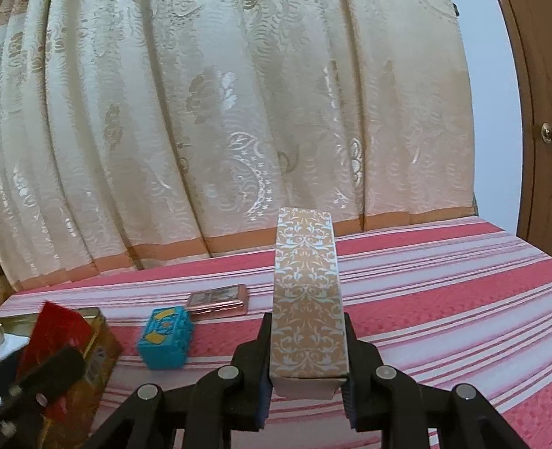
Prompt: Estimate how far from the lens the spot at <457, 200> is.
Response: 443mm

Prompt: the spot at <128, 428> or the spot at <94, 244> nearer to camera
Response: the spot at <128, 428>

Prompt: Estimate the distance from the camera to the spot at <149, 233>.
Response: 447mm

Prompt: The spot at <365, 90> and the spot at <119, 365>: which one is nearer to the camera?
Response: the spot at <119, 365>

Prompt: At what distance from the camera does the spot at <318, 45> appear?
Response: 338mm

